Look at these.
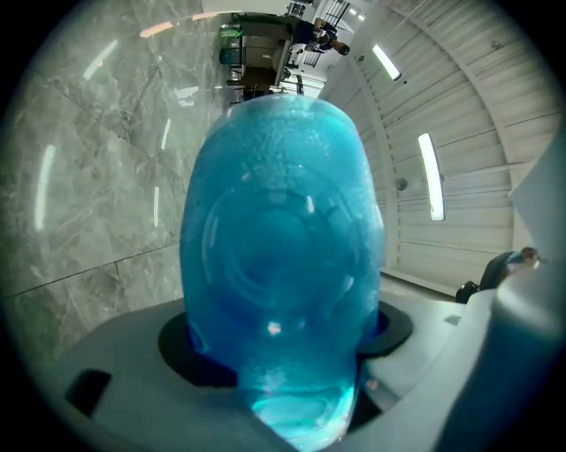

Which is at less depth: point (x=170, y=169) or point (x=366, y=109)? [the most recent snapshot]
point (x=170, y=169)

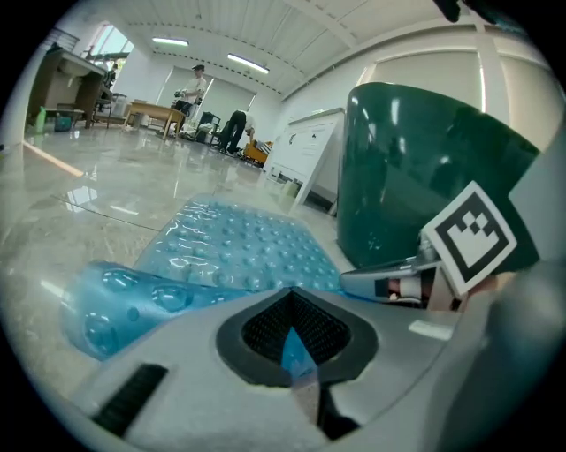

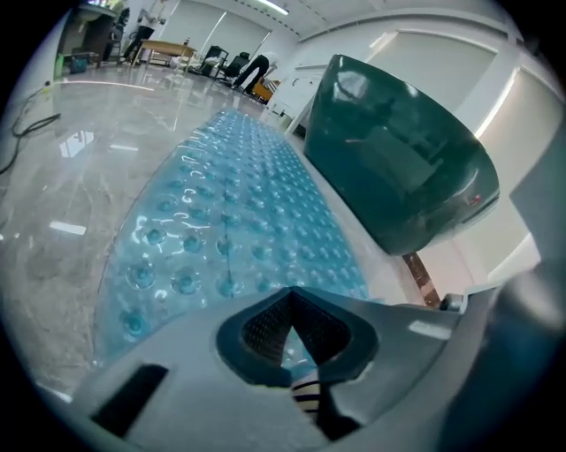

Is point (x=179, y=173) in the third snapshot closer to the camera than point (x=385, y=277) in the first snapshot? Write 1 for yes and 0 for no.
1

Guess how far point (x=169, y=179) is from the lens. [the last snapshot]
about 0.15 metres

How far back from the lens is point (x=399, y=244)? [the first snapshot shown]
about 2.01 metres

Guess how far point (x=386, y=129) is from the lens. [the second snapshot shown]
about 0.28 metres

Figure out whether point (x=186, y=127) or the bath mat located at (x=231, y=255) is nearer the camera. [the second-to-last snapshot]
the bath mat located at (x=231, y=255)

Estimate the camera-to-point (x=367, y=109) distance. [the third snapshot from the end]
about 2.10 metres

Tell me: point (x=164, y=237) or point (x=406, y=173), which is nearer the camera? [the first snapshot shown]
point (x=164, y=237)

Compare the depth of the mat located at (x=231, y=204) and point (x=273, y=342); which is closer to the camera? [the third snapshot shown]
point (x=273, y=342)

